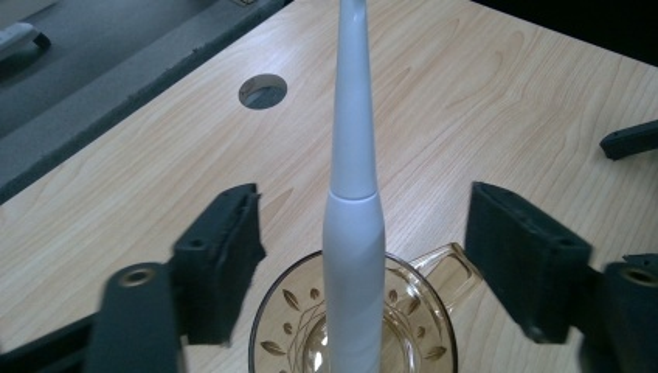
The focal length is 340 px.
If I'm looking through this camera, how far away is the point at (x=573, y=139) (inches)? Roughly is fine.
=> 11 inches.
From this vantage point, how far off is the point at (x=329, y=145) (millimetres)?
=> 296 millimetres.
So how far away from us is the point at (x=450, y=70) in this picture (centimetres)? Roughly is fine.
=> 33 centimetres.
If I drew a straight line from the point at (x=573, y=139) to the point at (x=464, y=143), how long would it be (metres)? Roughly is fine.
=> 0.09 metres.
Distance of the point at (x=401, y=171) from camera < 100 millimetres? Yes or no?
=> No.
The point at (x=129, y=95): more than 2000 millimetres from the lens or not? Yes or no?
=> No.
